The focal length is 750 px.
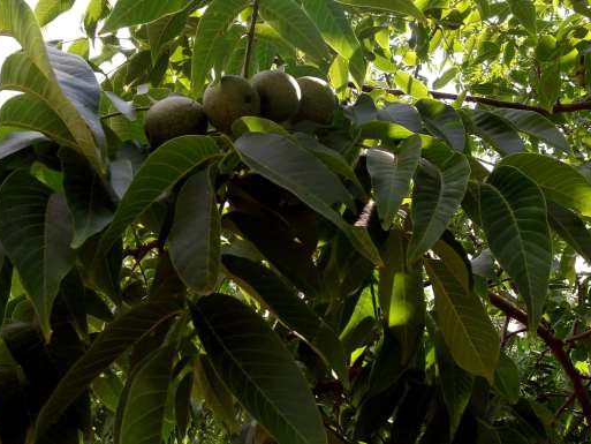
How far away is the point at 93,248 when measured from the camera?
91 cm

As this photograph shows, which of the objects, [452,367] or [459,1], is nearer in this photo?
[452,367]

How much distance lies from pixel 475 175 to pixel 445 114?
160 millimetres

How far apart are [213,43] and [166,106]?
0.23 meters

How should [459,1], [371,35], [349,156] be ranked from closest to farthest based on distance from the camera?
[349,156], [371,35], [459,1]

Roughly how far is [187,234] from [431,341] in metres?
0.76

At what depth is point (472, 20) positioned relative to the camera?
10.00 feet

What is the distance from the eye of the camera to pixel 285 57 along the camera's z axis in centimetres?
163

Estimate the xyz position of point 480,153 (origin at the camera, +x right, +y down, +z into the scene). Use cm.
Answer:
(105, -39, 431)

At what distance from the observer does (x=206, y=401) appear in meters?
1.35

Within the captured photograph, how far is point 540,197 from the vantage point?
942mm

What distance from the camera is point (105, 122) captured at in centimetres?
113

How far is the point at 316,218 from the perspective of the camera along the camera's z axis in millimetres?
1103

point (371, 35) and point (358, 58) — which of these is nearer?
point (358, 58)

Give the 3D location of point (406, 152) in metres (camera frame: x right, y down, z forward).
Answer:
(0.14, -0.09, 0.97)

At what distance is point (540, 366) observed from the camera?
3274 mm

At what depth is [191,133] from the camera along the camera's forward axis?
3.74 feet

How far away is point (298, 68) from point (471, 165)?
16.0 inches

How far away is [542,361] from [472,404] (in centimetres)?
232

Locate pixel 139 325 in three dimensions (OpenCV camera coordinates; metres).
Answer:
(-0.19, 0.13, 0.93)

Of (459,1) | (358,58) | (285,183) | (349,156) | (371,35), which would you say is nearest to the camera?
(285,183)

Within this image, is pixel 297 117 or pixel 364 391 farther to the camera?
pixel 364 391

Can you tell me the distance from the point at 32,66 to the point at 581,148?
11.0 feet
